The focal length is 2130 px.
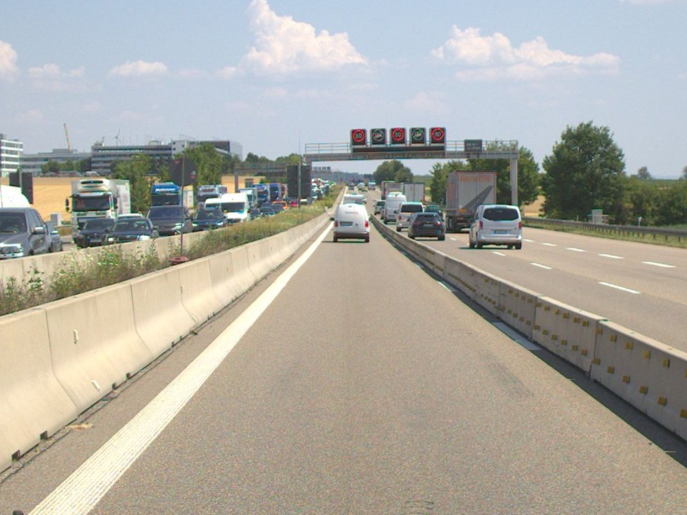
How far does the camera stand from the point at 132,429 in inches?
587

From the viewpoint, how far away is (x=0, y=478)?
462 inches

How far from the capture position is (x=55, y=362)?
1497cm

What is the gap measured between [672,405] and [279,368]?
20.4ft

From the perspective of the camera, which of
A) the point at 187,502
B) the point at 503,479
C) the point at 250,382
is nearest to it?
the point at 187,502

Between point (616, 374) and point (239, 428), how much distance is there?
516 cm

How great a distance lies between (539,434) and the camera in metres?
14.8

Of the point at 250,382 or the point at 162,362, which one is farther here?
the point at 162,362

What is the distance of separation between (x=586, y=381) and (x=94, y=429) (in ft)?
19.5

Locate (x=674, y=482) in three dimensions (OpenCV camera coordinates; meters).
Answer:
(1.91, 1.29, 12.30)

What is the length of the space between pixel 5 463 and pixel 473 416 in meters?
5.05

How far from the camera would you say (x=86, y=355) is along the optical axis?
16527mm

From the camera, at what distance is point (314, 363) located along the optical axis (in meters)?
21.5

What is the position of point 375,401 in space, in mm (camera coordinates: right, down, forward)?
(262, 1166, 17445)

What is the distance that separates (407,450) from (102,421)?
270 cm

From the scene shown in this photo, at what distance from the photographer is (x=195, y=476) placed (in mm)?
12355

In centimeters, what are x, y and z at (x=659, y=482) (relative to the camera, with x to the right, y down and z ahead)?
(181, 128, 1225)

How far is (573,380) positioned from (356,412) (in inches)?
154

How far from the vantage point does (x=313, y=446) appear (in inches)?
554

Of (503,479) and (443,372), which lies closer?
(503,479)

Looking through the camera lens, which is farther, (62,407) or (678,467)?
(62,407)

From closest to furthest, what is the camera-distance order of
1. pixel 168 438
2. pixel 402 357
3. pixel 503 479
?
pixel 503 479 → pixel 168 438 → pixel 402 357

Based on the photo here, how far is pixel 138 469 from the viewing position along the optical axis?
1268 centimetres
